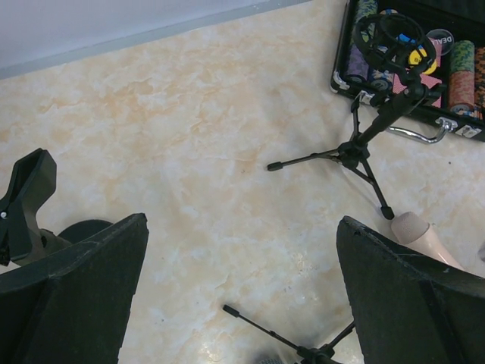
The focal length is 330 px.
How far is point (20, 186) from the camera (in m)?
0.215
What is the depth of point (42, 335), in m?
0.073
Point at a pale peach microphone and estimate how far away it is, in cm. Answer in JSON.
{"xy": [417, 236], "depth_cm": 44.3}
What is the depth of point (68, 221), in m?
0.425
